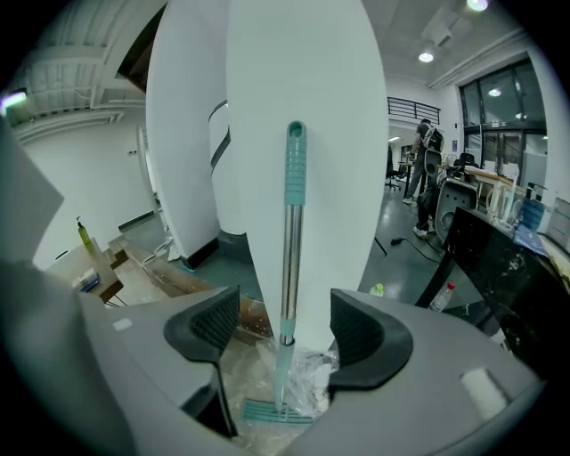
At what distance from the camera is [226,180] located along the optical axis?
27.37 inches

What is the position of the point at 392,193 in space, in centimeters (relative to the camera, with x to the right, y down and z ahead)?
(241.1, -62.3, 252.9)

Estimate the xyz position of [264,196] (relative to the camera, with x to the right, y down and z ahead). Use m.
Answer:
(-0.029, -0.034, 0.178)

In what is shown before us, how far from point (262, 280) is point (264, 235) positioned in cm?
11.3

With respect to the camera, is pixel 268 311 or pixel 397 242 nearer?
pixel 268 311

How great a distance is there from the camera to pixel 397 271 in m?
0.704

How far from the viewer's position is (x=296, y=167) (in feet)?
0.369

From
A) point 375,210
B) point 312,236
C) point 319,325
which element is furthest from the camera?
point 319,325

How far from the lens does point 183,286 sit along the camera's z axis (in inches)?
28.15

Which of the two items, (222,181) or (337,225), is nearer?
(337,225)

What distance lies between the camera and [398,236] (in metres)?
1.053

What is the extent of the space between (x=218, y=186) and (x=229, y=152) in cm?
22.3

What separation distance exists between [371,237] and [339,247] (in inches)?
1.81

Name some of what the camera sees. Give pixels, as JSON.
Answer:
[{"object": "white pillar", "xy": [306, 134]}]

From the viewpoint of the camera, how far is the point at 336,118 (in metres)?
0.115

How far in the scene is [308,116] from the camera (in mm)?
121

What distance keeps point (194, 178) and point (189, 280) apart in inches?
28.34

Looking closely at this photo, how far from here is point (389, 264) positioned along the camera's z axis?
2.544 ft
